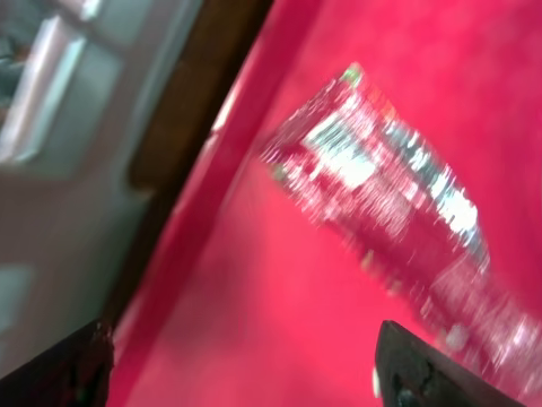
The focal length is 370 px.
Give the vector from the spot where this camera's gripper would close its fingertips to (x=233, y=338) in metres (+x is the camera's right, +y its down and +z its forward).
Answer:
(-0.010, 0.026, 0.069)

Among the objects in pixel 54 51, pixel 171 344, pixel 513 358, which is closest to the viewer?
pixel 54 51

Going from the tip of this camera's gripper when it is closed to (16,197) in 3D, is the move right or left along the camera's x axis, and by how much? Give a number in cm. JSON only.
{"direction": "left", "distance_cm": 7.6}

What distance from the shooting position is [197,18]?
16.7 centimetres

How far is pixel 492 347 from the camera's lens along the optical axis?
14.6 centimetres

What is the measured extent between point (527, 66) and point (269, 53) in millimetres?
105

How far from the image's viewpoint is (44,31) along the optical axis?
107 mm

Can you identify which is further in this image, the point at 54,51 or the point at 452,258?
the point at 452,258

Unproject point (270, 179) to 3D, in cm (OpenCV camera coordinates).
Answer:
(-0.1, -1.1, 16.8)

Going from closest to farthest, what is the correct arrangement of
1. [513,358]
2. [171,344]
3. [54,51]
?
1. [54,51]
2. [513,358]
3. [171,344]

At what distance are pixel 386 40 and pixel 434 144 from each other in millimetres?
51

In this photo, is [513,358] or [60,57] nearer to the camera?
[60,57]

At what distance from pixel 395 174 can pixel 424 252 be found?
3.4 centimetres

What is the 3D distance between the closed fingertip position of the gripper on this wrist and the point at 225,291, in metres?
0.073

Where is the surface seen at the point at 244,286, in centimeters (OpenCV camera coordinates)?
(-1.2, 3.7, 16.5)

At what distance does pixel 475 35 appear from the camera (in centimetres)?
15.9

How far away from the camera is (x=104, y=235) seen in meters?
0.158

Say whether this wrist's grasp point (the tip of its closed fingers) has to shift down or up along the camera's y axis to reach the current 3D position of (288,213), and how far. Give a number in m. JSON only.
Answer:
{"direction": "up", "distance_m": 0.030}

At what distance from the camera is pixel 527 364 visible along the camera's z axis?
0.144 meters

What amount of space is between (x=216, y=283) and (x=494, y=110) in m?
0.138

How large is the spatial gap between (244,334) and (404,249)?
0.255ft

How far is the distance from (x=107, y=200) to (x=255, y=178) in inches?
2.59

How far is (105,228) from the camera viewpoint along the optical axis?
0.157 metres

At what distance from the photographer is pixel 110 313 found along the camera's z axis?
0.173m

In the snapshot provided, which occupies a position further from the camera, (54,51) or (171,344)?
(171,344)

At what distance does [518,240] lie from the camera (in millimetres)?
149

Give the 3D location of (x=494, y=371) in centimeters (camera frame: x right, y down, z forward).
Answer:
(8.5, 6.4, 14.6)
